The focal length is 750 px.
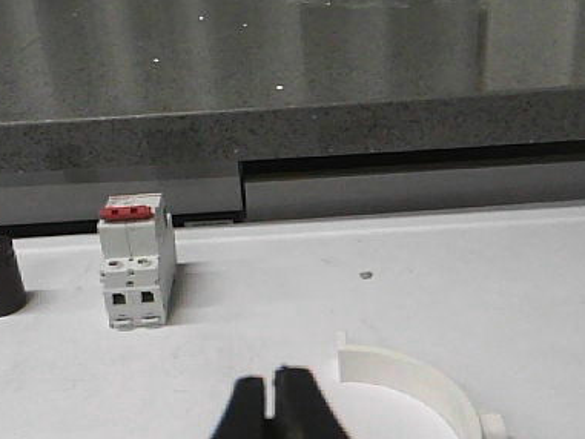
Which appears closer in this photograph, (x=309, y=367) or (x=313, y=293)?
(x=309, y=367)

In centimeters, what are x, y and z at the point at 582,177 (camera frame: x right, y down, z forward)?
(22.0, -3.2, 58.6)

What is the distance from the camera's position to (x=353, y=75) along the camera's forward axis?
593 mm

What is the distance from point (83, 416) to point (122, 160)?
8.40 inches

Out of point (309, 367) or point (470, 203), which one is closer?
point (309, 367)

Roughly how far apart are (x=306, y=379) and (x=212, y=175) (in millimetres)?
477

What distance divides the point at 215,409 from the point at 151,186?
230 mm

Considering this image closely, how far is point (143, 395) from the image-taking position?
1.343ft

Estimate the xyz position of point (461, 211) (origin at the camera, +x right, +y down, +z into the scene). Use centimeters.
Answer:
(13.0, -0.6, 58.6)

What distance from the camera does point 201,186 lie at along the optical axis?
582 mm

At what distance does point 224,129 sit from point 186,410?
0.717 ft

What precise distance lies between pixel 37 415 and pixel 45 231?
225mm

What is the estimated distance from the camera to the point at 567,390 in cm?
39.7

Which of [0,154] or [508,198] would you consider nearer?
[0,154]

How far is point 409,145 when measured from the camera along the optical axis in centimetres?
54.8

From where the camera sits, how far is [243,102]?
1.814 ft

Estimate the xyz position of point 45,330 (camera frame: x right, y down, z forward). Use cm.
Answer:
(-15.5, 7.0, 47.1)

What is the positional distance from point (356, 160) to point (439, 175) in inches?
2.52

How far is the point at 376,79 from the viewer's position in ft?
1.918

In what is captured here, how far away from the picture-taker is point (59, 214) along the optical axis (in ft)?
1.918

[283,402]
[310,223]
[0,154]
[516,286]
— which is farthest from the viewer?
[310,223]

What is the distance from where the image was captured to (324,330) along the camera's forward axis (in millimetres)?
455

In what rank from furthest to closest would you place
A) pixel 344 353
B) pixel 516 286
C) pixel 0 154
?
pixel 0 154, pixel 516 286, pixel 344 353
